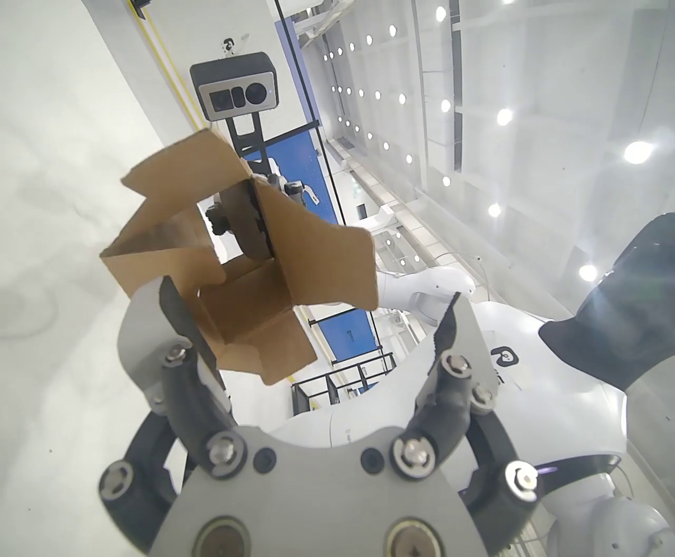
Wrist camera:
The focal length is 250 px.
[request] Check which of the spot at pixel column 574, row 268 and the spot at pixel column 71, row 105 is farther from the camera.
[reply] spot at pixel column 574, row 268
[request] Check which of the spot at pixel column 498, row 225 and the spot at pixel column 494, row 460 is farther from the camera.
[reply] spot at pixel column 498, row 225
[request] Check which of the spot at pixel column 589, row 240 and the spot at pixel column 64, row 81 is farther from the camera.
[reply] spot at pixel column 589, row 240
